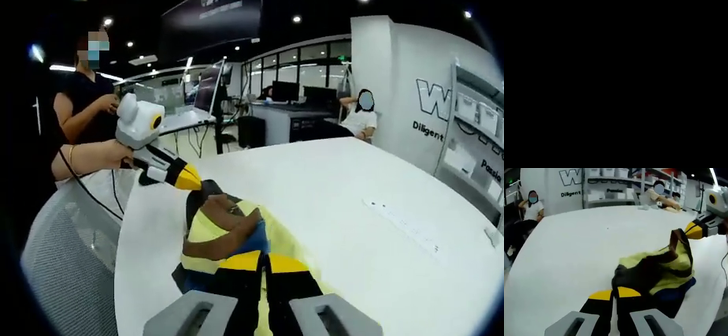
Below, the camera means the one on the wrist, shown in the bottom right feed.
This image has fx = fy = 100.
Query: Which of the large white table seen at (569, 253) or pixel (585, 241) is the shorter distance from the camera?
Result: large white table seen at (569, 253)
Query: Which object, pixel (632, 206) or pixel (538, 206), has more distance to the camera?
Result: pixel (538, 206)
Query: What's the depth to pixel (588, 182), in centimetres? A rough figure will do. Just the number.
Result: 198
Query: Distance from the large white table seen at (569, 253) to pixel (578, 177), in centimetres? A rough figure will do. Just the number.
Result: 253
